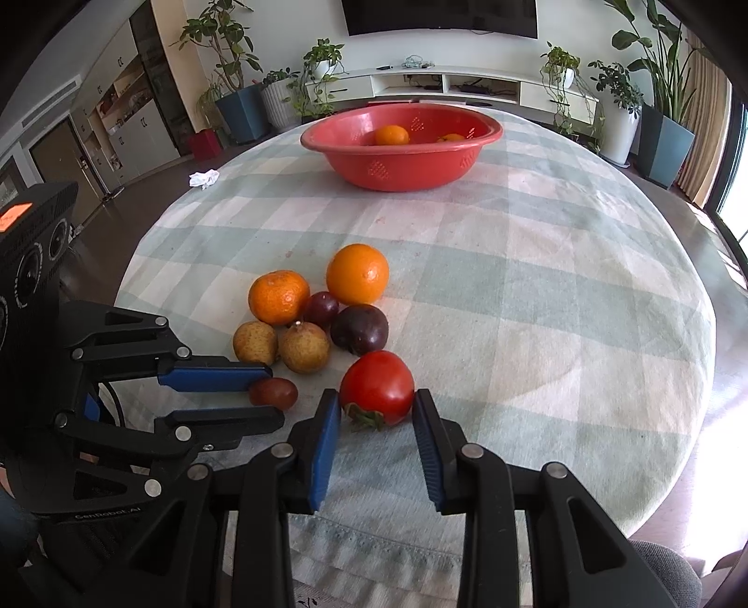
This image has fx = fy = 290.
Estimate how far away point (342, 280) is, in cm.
15.3
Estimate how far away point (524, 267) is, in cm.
17.4
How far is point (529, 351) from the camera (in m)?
0.14
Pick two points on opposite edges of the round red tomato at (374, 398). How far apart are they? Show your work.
Actual span ~ 3.2 cm
Edge pixels: (366, 424), (390, 352)
Span in the image = sqrt((390 - 366)**2 + (424 - 352)**2) = 76 px
